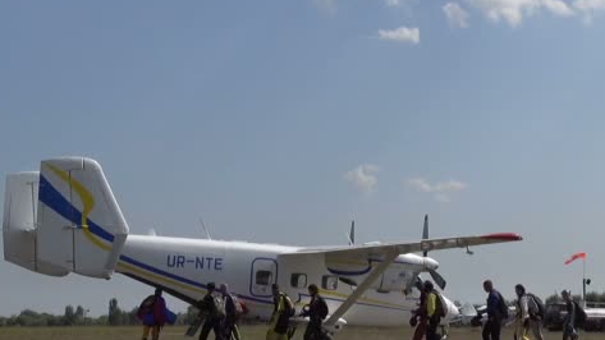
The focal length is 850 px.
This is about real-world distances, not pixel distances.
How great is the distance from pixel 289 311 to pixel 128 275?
463 centimetres

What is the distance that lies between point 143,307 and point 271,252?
165 inches

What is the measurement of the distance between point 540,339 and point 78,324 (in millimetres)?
44152

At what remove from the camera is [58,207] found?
18966 millimetres

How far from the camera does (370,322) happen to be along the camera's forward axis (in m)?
24.2

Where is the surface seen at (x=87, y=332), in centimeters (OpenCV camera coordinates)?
(-942, 715, 3697)

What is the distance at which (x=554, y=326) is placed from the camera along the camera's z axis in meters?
46.4

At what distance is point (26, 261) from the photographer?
64.5ft

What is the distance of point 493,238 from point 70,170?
9.50m

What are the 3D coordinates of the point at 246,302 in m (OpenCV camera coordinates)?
(-1.49, 3.51, 22.37)

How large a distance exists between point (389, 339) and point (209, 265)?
36.2 feet

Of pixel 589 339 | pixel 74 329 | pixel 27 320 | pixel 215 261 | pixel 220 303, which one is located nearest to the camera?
pixel 220 303

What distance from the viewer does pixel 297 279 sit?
2268cm

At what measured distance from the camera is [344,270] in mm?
23118

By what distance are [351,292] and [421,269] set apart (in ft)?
7.04

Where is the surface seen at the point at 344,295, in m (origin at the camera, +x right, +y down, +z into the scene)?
(1.16, 3.48, 23.32)

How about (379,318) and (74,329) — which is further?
(74,329)

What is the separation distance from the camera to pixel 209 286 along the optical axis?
1869cm

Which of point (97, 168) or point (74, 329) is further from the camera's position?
point (74, 329)

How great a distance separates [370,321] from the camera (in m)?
24.1

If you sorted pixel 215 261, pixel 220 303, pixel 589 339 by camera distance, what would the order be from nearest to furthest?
pixel 220 303 < pixel 215 261 < pixel 589 339

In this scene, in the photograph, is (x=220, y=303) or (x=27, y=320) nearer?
(x=220, y=303)

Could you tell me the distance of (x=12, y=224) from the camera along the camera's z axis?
19.6 meters
